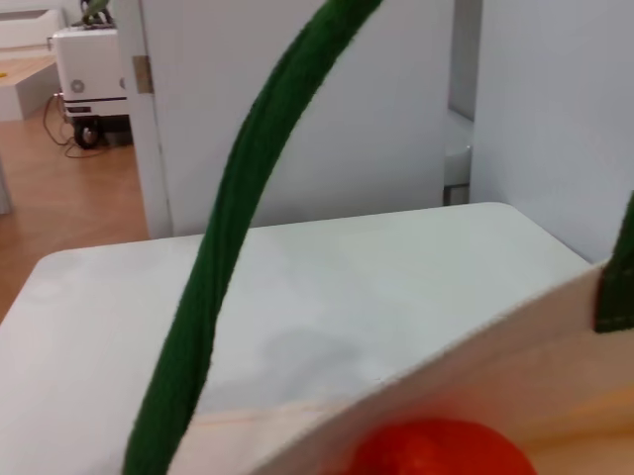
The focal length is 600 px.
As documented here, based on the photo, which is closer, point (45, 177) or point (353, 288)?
point (353, 288)

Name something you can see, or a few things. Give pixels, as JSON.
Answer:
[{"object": "green handle", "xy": [229, 248]}, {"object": "orange", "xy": [441, 450]}]

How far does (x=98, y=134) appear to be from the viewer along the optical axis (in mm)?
3918

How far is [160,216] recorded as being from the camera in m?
0.76

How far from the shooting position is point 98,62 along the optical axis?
3682 millimetres

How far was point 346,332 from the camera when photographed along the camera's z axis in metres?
0.53

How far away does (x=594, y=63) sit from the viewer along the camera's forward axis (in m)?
0.58

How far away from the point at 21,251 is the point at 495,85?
2.27 m

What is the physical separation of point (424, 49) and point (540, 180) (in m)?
0.21

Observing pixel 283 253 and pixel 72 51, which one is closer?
pixel 283 253

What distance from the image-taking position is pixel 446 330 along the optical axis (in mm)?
531

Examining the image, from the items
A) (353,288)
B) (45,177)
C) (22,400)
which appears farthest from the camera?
(45,177)

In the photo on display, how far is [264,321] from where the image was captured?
1.827 ft

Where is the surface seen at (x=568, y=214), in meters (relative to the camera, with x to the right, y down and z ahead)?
(0.268, -0.027, 0.664)

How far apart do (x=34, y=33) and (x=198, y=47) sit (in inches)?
183.57

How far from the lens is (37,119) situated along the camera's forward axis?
4459mm

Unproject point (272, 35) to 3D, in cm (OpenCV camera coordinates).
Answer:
(-5.8, -23.3, 68.9)

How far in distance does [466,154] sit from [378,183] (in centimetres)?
14.9
